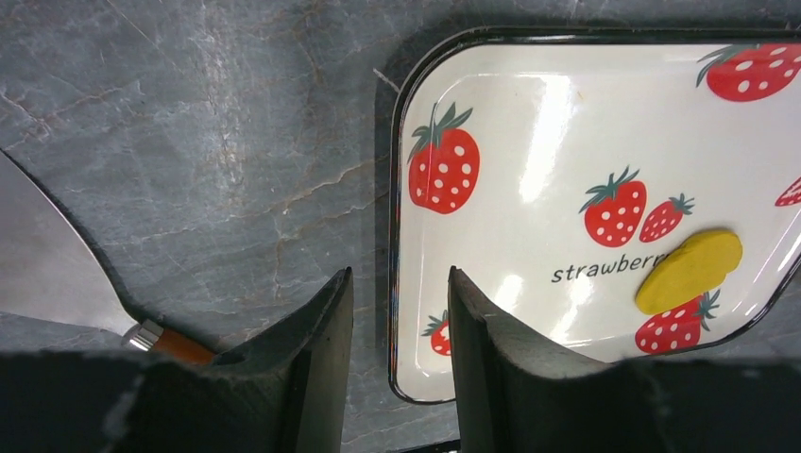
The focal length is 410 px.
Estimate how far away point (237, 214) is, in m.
0.213
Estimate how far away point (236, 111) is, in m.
0.186
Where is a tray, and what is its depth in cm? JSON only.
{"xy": [546, 115], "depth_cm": 22.3}
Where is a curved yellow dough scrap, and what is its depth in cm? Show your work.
Location: (688, 274)
Edges: (644, 312), (735, 234)
Size in pixels = √((735 - 644)² + (312 - 234)²) = 120 px
Real size ≈ 8.9 cm
Distance = focal length · real size / size in pixels = 410 · 8.9 / 120 = 30.4 cm
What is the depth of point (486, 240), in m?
0.260
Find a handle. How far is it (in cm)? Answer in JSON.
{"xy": [148, 337], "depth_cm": 22.2}
